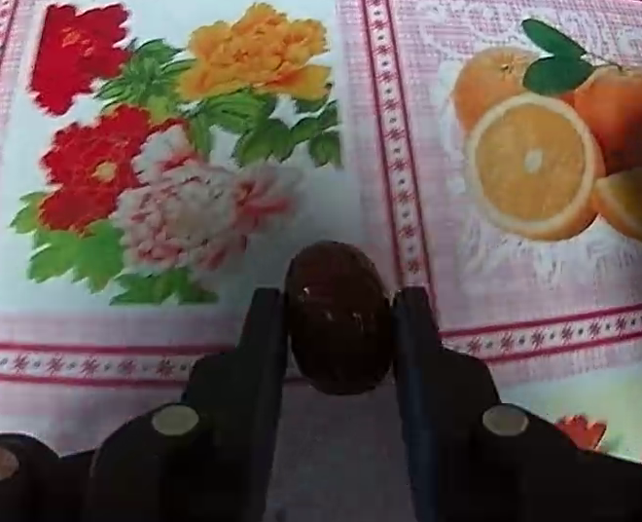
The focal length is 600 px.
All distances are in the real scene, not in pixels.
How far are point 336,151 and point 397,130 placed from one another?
0.062ft

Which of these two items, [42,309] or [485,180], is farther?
[485,180]

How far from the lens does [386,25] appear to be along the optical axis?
171 mm

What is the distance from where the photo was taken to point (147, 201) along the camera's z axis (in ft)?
0.486

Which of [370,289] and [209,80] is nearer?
[370,289]

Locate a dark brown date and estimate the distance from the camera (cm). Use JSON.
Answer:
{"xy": [338, 330], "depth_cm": 11.5}

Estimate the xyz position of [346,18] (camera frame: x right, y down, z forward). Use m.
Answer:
(0.008, -0.073, 0.171)

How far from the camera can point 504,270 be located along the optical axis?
6.07 inches

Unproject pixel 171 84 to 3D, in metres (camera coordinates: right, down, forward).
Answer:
(-0.042, -0.048, 0.158)

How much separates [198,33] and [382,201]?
0.240 feet

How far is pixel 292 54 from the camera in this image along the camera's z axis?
165 mm

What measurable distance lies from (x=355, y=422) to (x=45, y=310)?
0.080m

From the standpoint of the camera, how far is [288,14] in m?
0.169

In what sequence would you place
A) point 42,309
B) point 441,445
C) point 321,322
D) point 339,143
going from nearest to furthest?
point 441,445 < point 321,322 < point 42,309 < point 339,143

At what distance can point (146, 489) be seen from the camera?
0.236ft

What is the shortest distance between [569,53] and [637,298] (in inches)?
3.29

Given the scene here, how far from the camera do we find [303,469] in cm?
13.5

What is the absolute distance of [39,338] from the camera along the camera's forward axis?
5.34 inches
